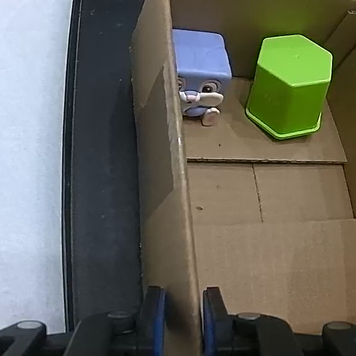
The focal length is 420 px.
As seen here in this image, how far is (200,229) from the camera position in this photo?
0.243m

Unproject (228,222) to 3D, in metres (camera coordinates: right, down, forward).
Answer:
(0.031, 0.027, 0.255)

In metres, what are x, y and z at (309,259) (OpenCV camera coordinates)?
(0.083, 0.051, 0.252)

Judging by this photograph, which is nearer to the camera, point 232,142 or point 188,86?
point 188,86

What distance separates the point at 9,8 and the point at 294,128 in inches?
8.99

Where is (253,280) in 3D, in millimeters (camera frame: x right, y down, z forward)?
(45, 61, 240)

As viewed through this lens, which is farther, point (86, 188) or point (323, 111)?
point (323, 111)

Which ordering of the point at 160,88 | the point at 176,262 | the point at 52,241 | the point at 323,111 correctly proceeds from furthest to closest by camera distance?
the point at 323,111, the point at 52,241, the point at 160,88, the point at 176,262

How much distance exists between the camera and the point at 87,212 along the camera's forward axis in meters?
0.242

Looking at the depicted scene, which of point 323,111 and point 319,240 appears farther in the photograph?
point 323,111

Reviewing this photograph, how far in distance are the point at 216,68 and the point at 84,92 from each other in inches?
3.57

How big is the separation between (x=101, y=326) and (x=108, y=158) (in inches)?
6.71

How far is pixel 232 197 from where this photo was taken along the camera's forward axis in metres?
0.261

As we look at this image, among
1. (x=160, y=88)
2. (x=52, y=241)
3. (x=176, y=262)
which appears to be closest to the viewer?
(x=176, y=262)

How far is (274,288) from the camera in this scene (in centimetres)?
24.1

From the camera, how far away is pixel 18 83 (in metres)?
0.263

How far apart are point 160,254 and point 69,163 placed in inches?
3.68

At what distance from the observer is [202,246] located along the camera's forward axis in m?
0.240

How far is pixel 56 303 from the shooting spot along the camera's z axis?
0.726ft

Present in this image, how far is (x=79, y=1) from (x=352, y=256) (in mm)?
264

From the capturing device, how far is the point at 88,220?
240 millimetres

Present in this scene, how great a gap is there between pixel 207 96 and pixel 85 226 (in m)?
0.107

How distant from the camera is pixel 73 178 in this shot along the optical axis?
9.73 inches
